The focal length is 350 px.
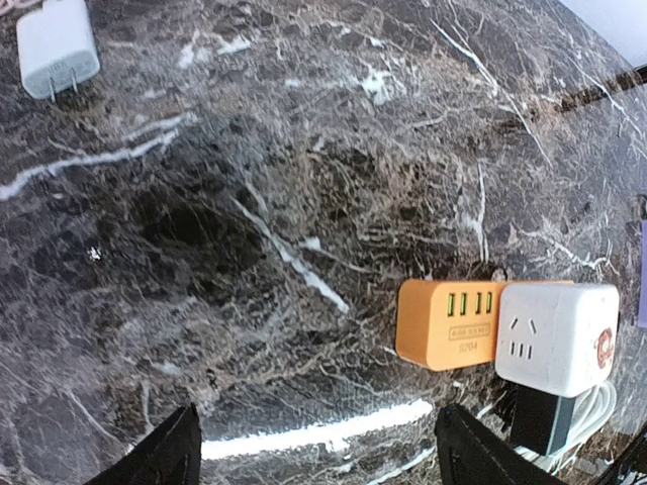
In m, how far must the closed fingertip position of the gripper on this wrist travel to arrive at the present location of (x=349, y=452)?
0.118

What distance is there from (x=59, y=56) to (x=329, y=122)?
5.99 inches

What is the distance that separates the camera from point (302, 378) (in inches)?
7.01

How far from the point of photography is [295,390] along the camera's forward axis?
17.6 centimetres

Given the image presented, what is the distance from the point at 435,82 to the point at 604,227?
27.2 cm

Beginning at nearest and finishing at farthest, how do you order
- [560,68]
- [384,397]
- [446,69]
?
[384,397], [446,69], [560,68]

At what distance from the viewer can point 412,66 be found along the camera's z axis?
0.215m

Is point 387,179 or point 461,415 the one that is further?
point 387,179

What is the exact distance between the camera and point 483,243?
0.226 meters

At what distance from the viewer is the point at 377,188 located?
19.9cm

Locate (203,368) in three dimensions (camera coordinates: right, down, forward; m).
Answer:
(-0.056, 0.063, 0.162)

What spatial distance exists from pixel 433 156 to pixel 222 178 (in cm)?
13.4

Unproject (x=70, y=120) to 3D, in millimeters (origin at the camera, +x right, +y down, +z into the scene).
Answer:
(-129, -65, 144)

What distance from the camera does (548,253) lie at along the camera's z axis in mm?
253

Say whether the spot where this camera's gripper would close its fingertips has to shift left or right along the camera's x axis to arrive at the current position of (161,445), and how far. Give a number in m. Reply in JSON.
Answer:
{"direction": "left", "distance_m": 0.038}

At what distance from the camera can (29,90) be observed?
0.408 feet

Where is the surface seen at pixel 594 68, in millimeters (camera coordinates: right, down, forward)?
(400, -251, 337)

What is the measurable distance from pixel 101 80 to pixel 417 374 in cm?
25.4

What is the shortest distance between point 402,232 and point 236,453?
0.523 feet

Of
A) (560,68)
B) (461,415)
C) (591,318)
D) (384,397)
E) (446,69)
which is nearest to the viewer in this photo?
(461,415)

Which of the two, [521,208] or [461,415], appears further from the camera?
[521,208]

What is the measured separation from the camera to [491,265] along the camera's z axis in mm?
227

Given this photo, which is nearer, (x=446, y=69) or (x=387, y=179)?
(x=387, y=179)

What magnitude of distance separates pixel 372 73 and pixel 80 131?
0.581 feet

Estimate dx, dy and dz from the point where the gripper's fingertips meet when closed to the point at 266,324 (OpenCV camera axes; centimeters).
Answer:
(-2.7, -1.2, 8.1)

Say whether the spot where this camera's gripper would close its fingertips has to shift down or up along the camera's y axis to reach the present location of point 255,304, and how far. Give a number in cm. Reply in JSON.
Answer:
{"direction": "up", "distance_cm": 2.3}

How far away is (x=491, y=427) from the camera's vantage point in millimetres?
224
